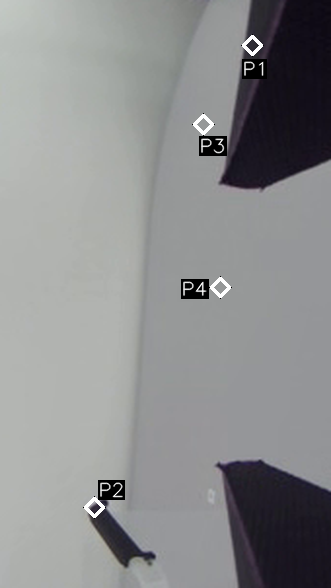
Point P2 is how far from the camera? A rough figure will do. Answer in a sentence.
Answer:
Point P2 lies at roughly 38 cm from the camera.
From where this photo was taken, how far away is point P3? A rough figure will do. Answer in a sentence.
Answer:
Point P3 appears at a camera distance of 62 cm.
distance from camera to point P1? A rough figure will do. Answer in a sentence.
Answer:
The scene depth at point P1 is 6 cm.
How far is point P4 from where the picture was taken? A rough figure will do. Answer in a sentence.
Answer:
Point P4 is at a depth of 55 cm.
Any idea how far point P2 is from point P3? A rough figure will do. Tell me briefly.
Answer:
Straight-line distance, point P2 to point P3: 52 cm.
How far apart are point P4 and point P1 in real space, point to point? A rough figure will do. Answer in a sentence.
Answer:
The distance from point P4 to point P1 is 49 cm.
